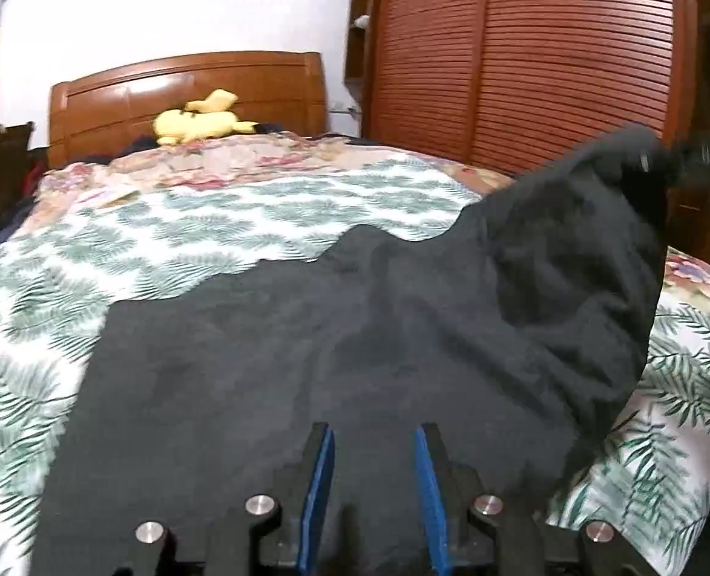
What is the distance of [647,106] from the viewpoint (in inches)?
23.81

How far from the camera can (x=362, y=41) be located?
5.805 feet

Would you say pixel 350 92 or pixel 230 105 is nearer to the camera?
pixel 230 105

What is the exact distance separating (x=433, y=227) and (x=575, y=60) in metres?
0.716

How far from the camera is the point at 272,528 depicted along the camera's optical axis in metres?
0.067

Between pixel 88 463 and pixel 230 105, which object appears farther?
pixel 230 105

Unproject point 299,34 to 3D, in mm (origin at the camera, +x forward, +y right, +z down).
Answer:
(1717, -327, -1441)

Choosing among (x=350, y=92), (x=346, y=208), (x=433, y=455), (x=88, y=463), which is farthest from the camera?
(x=350, y=92)

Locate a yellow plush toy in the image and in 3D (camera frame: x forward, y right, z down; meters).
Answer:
[198, 121], at (1.454, -0.701, -0.767)

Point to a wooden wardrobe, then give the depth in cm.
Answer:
[531,46], 84.5 cm

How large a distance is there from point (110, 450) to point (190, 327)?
5.01 inches

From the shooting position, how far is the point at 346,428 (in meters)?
0.187

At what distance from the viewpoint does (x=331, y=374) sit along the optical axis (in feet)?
0.740

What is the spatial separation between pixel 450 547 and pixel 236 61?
2.071 meters

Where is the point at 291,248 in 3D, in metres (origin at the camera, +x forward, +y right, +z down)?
(0.520, -0.090, -0.057)

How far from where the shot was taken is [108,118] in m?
1.357

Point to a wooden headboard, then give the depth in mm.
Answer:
(186, 88), 1506 mm

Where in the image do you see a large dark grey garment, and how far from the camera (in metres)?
[319, 348], 0.247 metres

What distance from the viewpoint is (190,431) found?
0.180m

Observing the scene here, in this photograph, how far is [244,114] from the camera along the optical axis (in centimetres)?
167.2

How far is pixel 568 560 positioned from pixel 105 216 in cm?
87.5
